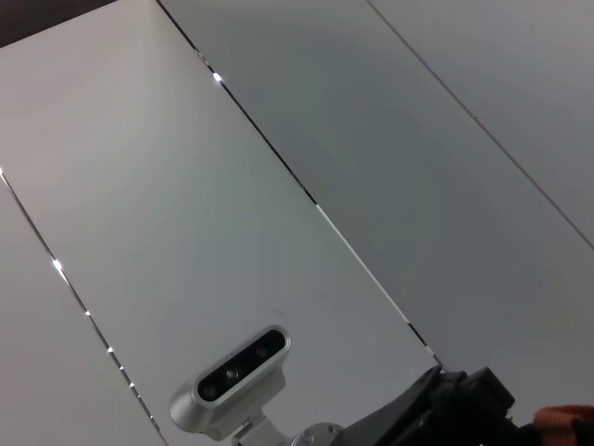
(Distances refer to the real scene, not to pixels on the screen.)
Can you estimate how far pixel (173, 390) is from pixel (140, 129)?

Approximately 422 millimeters.

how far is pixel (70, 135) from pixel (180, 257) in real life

Roughly 273 millimeters.

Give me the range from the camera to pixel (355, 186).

Maybe 818 millimeters.

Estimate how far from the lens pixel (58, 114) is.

Close to 921 millimeters.

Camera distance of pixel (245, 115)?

Looks like 971 millimeters.

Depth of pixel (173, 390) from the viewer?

I'd estimate 801 millimeters.

